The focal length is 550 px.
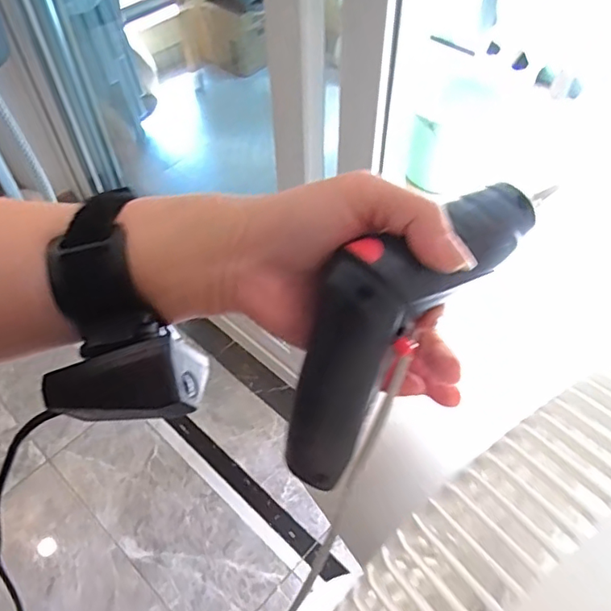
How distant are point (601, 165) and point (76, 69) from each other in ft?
6.316

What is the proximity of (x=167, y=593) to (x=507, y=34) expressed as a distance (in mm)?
2082

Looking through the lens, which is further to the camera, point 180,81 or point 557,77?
point 180,81

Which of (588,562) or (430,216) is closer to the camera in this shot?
(588,562)

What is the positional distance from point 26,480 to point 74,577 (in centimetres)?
26.7

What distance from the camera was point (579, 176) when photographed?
6.971 ft

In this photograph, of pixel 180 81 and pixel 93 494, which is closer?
pixel 93 494

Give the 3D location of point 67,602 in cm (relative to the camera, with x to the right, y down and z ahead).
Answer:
(-47.8, 59.6, 110.7)

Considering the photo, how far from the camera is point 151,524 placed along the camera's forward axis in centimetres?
122.5

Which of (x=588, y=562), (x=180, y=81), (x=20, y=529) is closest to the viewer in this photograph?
(x=588, y=562)

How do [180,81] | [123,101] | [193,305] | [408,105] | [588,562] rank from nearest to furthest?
[588,562]
[193,305]
[408,105]
[123,101]
[180,81]

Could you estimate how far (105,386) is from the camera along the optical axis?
0.247m

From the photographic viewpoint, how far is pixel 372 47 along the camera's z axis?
2.337 feet

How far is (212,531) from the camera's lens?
1.187 meters

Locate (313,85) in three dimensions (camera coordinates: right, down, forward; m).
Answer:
(0.012, -0.321, 0.804)

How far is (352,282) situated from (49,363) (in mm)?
1407

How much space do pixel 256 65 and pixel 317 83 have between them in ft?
5.537

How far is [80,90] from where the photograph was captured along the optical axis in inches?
74.09

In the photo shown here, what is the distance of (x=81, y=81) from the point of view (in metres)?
1.852

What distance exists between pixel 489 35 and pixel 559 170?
0.572 metres

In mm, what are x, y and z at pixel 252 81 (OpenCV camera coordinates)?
(-229, -971, 2391)

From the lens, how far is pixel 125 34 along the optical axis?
2034mm

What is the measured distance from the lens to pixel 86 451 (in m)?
1.328
